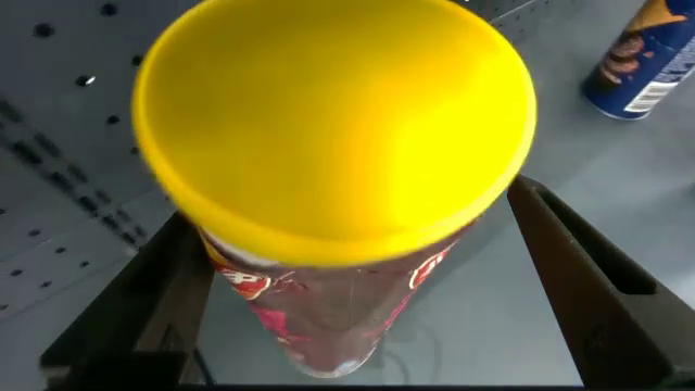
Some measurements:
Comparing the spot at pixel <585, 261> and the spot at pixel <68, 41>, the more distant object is the spot at pixel <68, 41>.
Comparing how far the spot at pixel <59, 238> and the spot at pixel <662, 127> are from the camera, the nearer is the spot at pixel <59, 238>.
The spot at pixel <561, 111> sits 350 mm from the camera.
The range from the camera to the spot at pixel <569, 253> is 90 mm.
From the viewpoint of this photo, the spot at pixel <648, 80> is 311 mm away.
